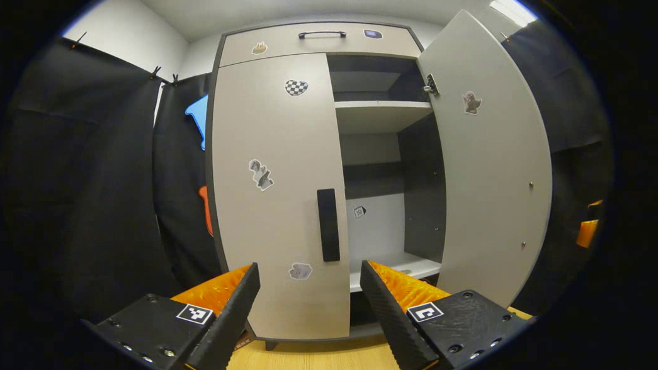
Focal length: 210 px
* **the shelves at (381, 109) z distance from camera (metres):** 0.396
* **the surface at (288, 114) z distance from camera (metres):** 0.349
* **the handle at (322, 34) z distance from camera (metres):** 0.358
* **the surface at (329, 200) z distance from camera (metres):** 0.338
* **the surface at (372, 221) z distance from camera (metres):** 0.669
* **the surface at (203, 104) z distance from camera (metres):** 0.762
